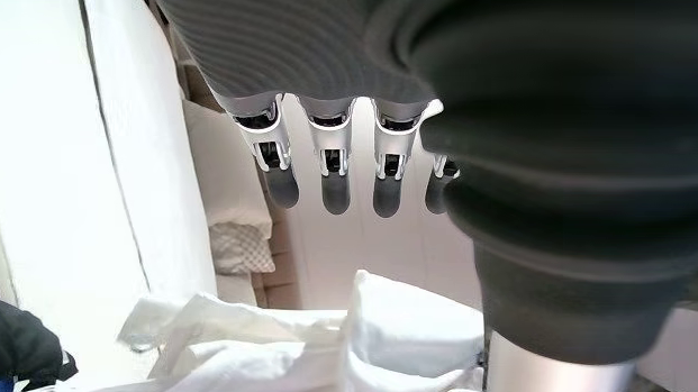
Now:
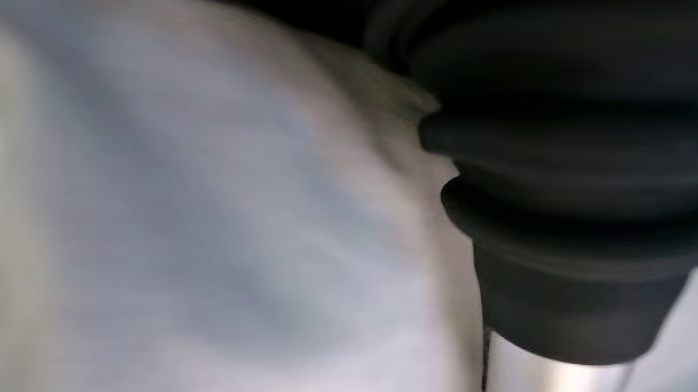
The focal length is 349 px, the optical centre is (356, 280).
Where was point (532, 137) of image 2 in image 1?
on the gripper
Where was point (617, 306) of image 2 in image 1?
on the gripper
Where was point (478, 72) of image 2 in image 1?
on the gripper
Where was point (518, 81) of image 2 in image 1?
on the gripper
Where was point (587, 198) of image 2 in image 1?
on the gripper
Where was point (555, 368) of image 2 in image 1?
on the gripper
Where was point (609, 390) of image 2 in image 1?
on the gripper
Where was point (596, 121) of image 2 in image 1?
on the gripper
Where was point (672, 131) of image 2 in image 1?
on the gripper
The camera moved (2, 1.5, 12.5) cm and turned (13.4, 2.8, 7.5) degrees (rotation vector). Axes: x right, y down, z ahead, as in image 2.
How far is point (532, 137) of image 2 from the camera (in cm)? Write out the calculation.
In image 1: it moves with the camera, so can't triangulate
Depth by eye: about 6.3 cm
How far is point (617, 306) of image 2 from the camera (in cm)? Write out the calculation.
In image 1: it moves with the camera, so can't triangulate
Depth by eye: about 7.4 cm
